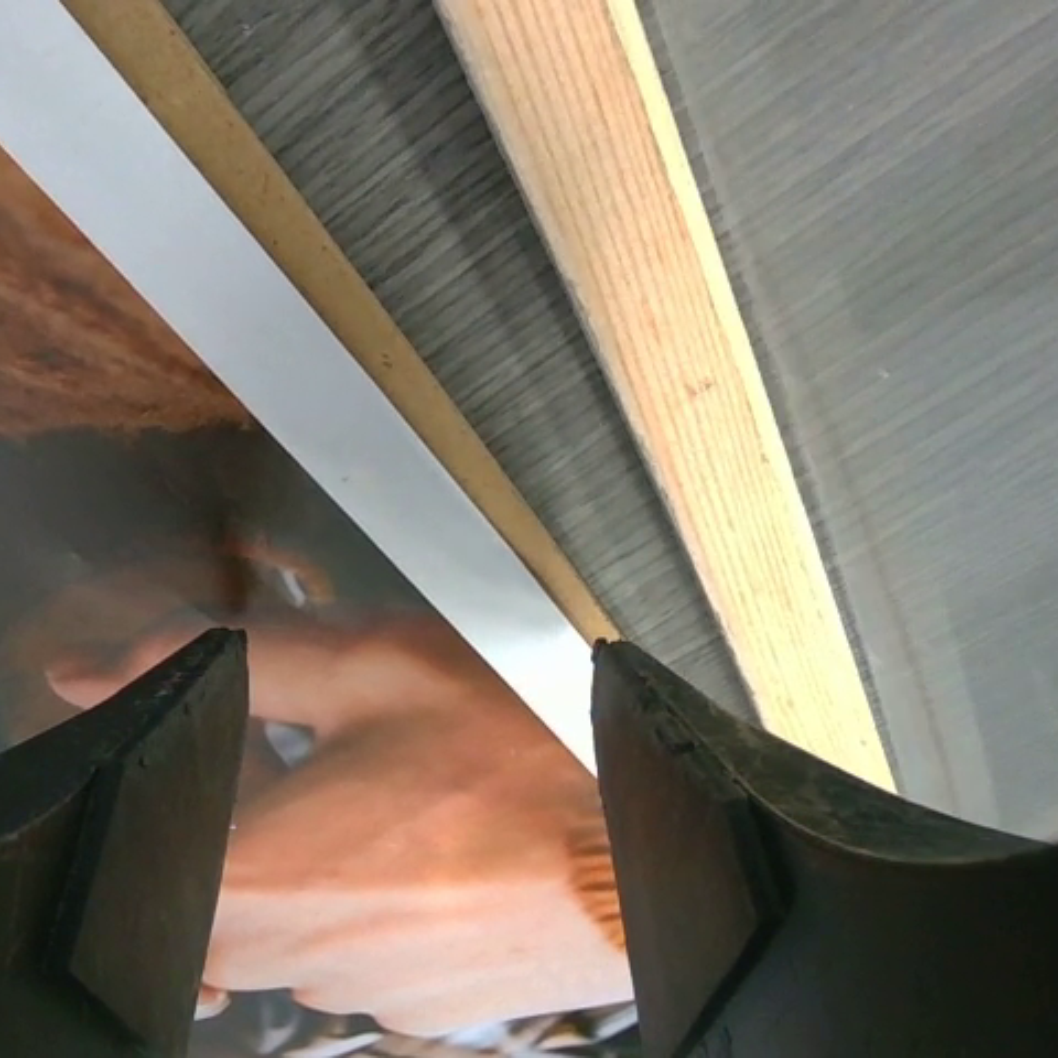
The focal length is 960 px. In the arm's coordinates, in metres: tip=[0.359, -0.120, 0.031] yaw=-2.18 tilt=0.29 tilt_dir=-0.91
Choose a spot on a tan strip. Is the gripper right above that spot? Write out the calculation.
Tan strip: at (558, 56)
Where the gripper would land: (411, 612)
Offset right in the picture: about 0.017 m
Offset up in the picture: about 0.084 m
Picture right, in the arm's axes = (cos(yaw), sin(yaw)) = (cos(-2.18), sin(-2.18)) = (-0.572, -0.820)
Picture up, in the arm's axes = (-sin(yaw), cos(yaw)) = (0.820, -0.572)
Move = offset right * picture right + offset up * picture up = 0.017 * (-0.572, -0.820) + 0.084 * (0.820, -0.572) = (0.059, -0.062) m
New position = tip + move = (0.359, -0.120) + (0.059, -0.062) = (0.418, -0.182) m
Distance to move = sqrt(0.059^2 + (-0.062)^2) = 0.086 m
Lined up (within 0.02 m)? 0.086 >= 0.02, so no
